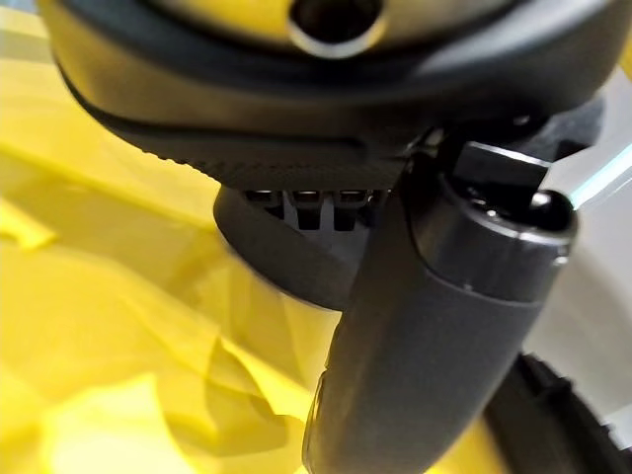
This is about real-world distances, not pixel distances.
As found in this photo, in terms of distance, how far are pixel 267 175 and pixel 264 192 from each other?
0.017 m

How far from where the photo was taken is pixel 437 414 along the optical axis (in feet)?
0.241

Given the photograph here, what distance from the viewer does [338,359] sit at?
3.36 inches

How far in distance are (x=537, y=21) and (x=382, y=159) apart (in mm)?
32

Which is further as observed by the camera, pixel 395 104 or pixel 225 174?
pixel 225 174

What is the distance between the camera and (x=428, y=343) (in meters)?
0.065

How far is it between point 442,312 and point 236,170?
2.34 inches

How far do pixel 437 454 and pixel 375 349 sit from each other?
0.125 ft

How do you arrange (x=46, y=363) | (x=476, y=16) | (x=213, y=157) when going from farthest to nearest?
(x=46, y=363) → (x=213, y=157) → (x=476, y=16)

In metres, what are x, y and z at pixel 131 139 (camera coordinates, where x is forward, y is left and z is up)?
(0.063, 0.042, 0.023)

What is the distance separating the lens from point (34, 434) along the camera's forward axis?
101 millimetres

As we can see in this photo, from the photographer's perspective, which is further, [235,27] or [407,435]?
[407,435]

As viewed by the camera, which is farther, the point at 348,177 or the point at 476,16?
the point at 348,177

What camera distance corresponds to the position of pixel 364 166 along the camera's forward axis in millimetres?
67

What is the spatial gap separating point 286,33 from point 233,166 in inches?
1.35

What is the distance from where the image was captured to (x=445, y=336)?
0.209 ft

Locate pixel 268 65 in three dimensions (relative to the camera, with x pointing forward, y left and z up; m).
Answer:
(0.050, 0.011, 0.031)

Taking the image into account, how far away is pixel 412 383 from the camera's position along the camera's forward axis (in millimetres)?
71

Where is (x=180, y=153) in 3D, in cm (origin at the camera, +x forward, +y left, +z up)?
(6.5, 3.3, 2.1)

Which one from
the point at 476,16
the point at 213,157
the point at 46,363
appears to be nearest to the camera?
the point at 476,16

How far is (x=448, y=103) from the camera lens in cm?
5.3

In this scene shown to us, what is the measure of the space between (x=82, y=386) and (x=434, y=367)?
0.434 feet

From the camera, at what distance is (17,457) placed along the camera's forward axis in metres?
0.095
